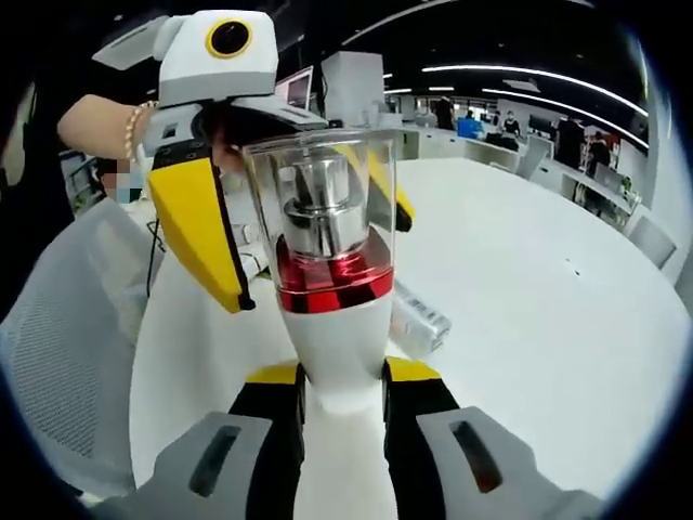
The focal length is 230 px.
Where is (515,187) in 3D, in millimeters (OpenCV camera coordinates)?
(567, -239, 567)

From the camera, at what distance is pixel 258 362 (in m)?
0.177

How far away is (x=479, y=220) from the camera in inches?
14.56

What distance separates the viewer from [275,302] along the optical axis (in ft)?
0.783

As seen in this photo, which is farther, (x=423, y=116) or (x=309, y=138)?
(x=423, y=116)

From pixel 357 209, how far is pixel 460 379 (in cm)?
16.6

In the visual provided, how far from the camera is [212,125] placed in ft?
0.361

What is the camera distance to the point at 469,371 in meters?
0.153

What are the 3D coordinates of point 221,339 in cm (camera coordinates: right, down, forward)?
(-12.2, 7.9, 19.7)

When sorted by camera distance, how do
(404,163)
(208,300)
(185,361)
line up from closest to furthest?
(185,361) < (208,300) < (404,163)

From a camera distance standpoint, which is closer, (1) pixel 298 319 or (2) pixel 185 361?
(1) pixel 298 319

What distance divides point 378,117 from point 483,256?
3837mm

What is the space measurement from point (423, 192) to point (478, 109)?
6.009 m

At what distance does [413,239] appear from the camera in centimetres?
32.6

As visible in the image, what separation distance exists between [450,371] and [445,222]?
0.277 m

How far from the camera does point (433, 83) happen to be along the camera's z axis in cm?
407.6

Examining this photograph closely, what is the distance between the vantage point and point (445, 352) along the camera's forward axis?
172 mm
